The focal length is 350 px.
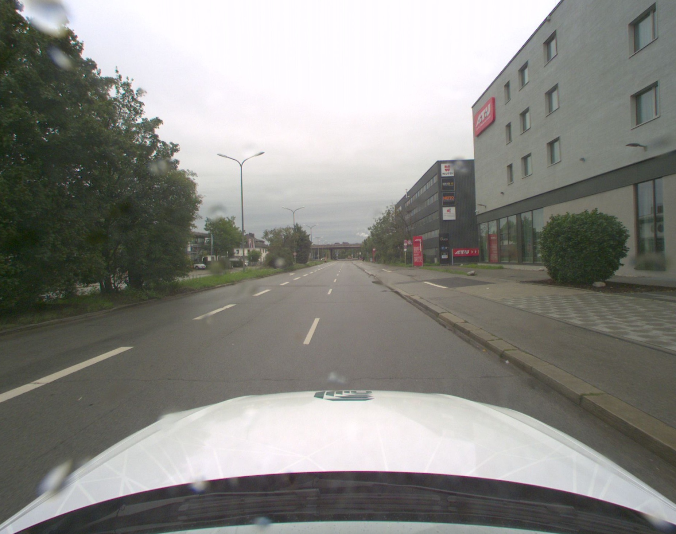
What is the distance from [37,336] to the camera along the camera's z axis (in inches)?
289

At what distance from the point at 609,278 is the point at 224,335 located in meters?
15.3

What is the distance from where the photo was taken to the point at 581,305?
8535mm

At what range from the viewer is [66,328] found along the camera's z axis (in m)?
8.11

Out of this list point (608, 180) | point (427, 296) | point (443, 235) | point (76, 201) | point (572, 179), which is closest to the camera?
point (76, 201)

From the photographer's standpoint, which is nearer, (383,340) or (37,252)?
(383,340)

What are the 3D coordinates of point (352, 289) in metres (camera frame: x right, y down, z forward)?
(0.71, 1.09, 17.22)

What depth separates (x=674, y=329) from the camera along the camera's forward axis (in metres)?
5.77

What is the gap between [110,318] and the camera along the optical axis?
9.62 meters

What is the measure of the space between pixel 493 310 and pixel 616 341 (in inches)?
128

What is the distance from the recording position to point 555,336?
5906 millimetres

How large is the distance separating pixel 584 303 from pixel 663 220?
9.79 metres

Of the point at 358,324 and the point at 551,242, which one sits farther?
the point at 551,242

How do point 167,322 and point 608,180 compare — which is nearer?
point 167,322

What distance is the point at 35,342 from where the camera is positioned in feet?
22.2

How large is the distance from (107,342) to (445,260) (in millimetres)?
38565

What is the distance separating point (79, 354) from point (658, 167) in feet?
65.7

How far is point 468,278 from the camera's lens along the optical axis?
19189mm

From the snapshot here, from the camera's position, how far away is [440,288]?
14.9 metres

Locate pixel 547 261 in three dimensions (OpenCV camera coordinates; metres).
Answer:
(7.80, -0.23, 13.08)

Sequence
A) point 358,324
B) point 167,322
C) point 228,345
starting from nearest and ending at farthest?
point 228,345, point 358,324, point 167,322

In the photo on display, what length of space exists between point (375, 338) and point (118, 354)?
4454 millimetres

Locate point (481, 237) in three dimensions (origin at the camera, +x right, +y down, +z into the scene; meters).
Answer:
(16.64, -3.37, 40.71)
